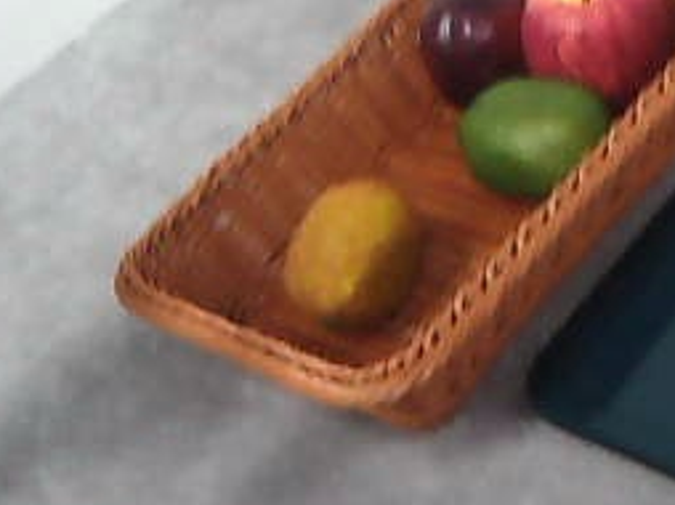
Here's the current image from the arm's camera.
Which of the two gets the smaller horizontal pixel coordinate, the green fruit seen at [532, 136] or the yellow-brown fruit?
Answer:
the yellow-brown fruit
With a gradient filter shading the upper part of the frame, which of the red apple or the yellow-brown fruit receives heavier shading?
Answer:
the red apple
Sorting by position in the frame with the highest in the image listed first, which of the green fruit seen at [532, 136] or the dark purple fruit seen at [474, 33] comes first?
Answer:
the dark purple fruit
With x increasing rightward in the image, would sorting the list [the dark purple fruit seen at [474, 33], the yellow-brown fruit] by descending x leave it unchanged?
Answer:
yes
To tow the red apple over to the dark purple fruit seen at [474, 33], which way should the robot drag it, left or right?
Answer:
left
If a hook dragged the green fruit seen at [532, 136] horizontally until it reached the nearer side edge of the picture, would it move right or left?
Answer:
right
